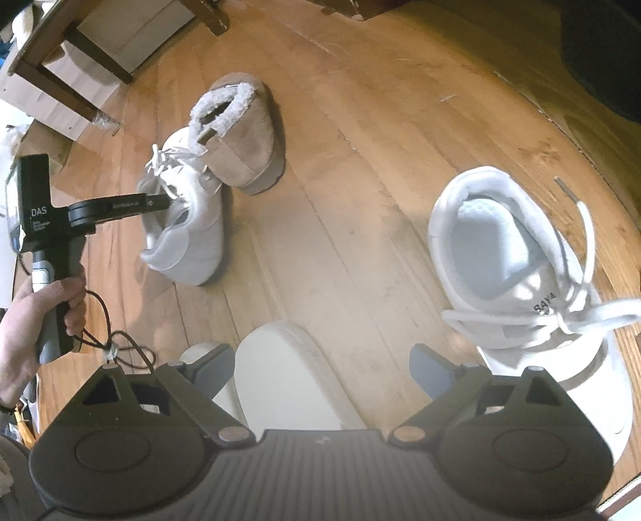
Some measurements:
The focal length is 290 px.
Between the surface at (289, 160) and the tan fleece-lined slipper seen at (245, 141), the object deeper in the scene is the surface at (289, 160).
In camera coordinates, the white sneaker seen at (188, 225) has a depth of 0.282 m.
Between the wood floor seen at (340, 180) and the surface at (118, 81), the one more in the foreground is the wood floor seen at (340, 180).
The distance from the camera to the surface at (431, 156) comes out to 0.266 m.
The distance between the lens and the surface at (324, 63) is 0.358 m.
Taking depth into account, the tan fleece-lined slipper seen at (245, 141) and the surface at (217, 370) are 0.264 m apart.
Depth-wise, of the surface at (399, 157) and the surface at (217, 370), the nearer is the surface at (217, 370).
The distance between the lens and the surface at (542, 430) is 0.048 m.
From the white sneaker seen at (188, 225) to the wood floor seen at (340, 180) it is 0.163 m.
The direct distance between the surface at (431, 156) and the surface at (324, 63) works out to 0.242 m.
